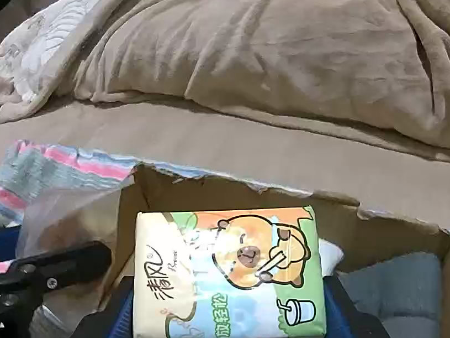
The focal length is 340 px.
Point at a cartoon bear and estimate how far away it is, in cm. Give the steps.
Pixel: (254, 253)
Edges: (213, 251), (310, 251)
Span in pixels = 310 - 213 = 97 px
True span ~ 3.2 cm
Depth = focal length * true span / span in pixels = 340 * 3.2 / 97 = 11.2 cm
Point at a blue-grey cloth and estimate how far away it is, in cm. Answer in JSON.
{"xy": [401, 290], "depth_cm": 19.6}
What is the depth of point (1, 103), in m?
0.635
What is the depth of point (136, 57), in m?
0.478
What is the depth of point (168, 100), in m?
0.528
